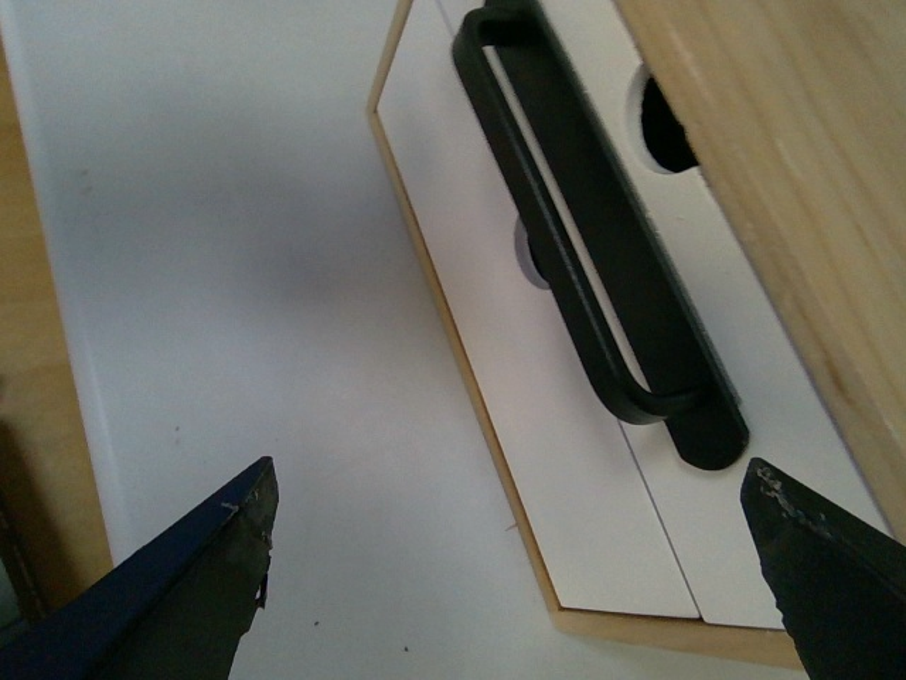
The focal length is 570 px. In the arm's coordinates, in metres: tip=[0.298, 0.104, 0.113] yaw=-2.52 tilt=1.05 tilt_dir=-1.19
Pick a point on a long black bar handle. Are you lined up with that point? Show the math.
Long black bar handle: at (499, 27)
Where the gripper would land if lowered vertically: (300, 575)
Error right in the picture: about 0.021 m
Error up in the picture: about 0.183 m
Picture right, in the arm's axes = (cos(yaw), sin(yaw)) = (cos(-2.52), sin(-2.52)) = (-0.813, -0.582)
Picture up, in the arm's axes = (-sin(yaw), cos(yaw)) = (0.582, -0.813)
Move = error right * picture right + error up * picture up = 0.021 * (-0.813, -0.582) + 0.183 * (0.582, -0.813) = (0.089, -0.161) m
Target = tip + move = (0.298, 0.104) + (0.089, -0.161) = (0.387, -0.057) m
Length of the move = sqrt(0.089^2 + (-0.161)^2) = 0.184 m
Lined up (within 0.02 m)? 0.184 >= 0.02, so no
